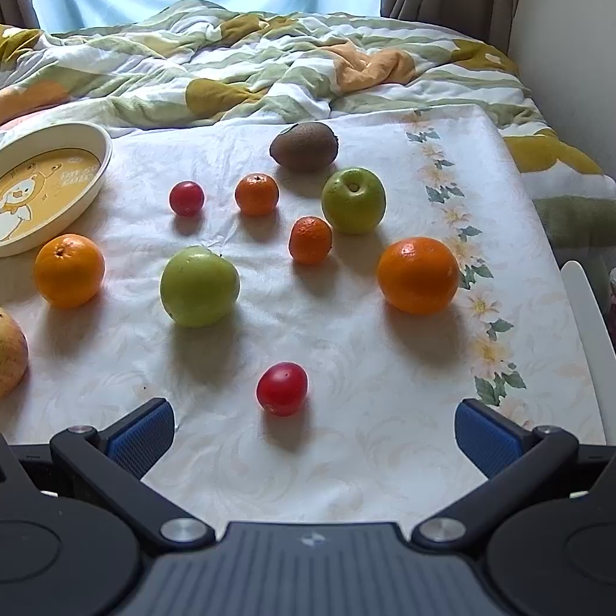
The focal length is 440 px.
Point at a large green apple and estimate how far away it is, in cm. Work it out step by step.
Location: (199, 288)
Endpoints: (177, 324), (216, 255)
Span in the image = √((216 − 177)² + (324 − 255)²) = 79 px
Physical span ≈ 5.3 cm
Distance = focal length × physical span ÷ span in the image = 440 × 5.3 ÷ 79 = 29.5 cm
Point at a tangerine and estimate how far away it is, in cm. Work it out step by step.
Location: (418, 272)
Endpoints: (376, 275), (458, 275)
Span in the image = 458 − 376 = 82 px
Physical span ≈ 5.7 cm
Distance = focal length × physical span ÷ span in the image = 440 × 5.7 ÷ 82 = 30.6 cm
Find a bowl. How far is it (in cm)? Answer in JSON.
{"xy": [38, 184], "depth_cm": 39.4}
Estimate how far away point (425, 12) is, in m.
1.216
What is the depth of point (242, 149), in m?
0.425
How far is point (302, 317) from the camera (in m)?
0.309
